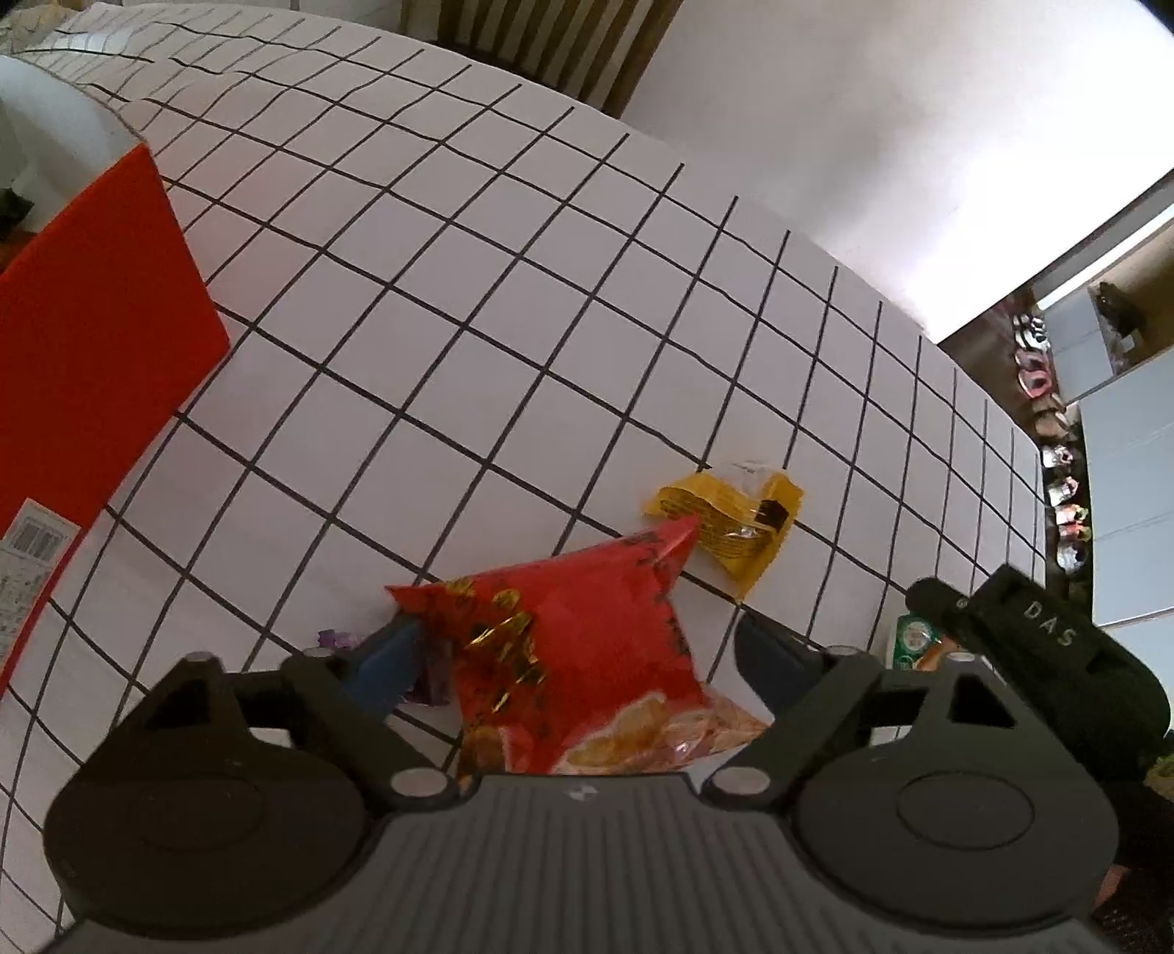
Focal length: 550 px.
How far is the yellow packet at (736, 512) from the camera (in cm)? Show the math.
Actual size ≈ 4.0 cm
Edges: (694, 473), (777, 551)
Size in the image = √((777 − 694)² + (551 − 473)²) = 114 px
Depth = focal length × actual size / size in the image = 550 × 4.0 / 114 = 19.3 cm
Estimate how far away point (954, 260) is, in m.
0.771
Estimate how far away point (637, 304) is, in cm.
23.7
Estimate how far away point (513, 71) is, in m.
0.749
